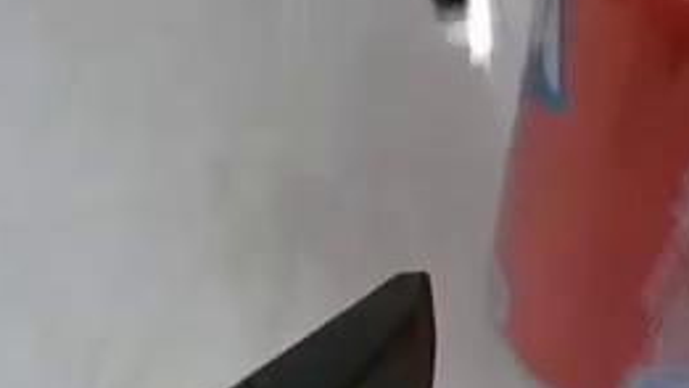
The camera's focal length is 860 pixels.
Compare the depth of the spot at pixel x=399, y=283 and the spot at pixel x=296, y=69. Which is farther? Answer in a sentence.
The spot at pixel x=296, y=69 is more distant.
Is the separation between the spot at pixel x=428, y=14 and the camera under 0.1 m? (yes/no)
no
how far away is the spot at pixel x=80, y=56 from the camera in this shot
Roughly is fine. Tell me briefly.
Estimated at 0.24 m.
